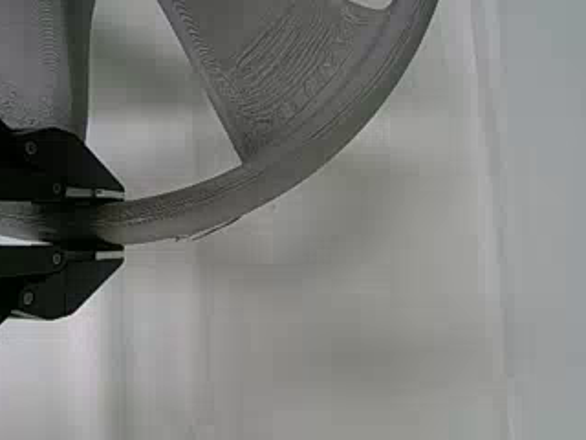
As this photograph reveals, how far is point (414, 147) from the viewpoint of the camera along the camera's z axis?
1.224ft

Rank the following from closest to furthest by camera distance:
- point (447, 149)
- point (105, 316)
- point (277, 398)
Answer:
1. point (105, 316)
2. point (277, 398)
3. point (447, 149)

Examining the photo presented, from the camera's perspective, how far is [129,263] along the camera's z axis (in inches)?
11.74

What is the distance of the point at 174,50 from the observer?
32.4cm

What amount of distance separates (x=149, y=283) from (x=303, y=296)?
12.3 centimetres

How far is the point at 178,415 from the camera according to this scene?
0.967 ft

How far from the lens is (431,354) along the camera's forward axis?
35.3 centimetres

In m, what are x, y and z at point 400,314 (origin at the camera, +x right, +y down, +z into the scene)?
(0.094, 0.083, 0.349)

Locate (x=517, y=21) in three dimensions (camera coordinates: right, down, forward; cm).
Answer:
(23.8, -21.2, 42.5)

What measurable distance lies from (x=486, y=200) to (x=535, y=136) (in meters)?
0.097

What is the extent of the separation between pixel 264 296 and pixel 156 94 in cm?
18.6

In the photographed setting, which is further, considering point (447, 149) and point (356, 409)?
point (447, 149)

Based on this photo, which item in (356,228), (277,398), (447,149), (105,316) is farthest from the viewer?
(447,149)

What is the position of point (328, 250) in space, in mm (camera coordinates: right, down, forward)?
(30, 26, 340)

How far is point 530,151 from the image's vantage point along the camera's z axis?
40.9 centimetres

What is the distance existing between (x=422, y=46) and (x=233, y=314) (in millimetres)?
312

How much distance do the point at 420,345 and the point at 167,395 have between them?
21.6 centimetres

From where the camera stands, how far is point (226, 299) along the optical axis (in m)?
0.313

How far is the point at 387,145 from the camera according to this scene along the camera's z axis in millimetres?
366

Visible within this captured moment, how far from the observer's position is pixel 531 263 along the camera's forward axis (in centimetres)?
39.3

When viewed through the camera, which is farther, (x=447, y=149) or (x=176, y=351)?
(x=447, y=149)

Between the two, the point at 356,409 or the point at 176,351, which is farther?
the point at 356,409

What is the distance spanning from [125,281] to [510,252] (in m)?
0.350
